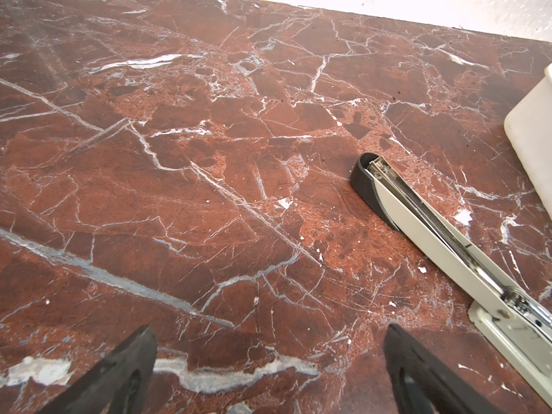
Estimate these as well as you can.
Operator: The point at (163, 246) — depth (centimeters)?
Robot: 17.1 cm.
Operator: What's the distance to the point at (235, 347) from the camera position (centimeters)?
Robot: 14.9 cm.
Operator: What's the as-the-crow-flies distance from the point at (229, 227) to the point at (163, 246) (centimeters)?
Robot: 5.1 cm.
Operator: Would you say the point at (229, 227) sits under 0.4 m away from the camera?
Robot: Yes.
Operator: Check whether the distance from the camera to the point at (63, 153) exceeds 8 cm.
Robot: Yes.
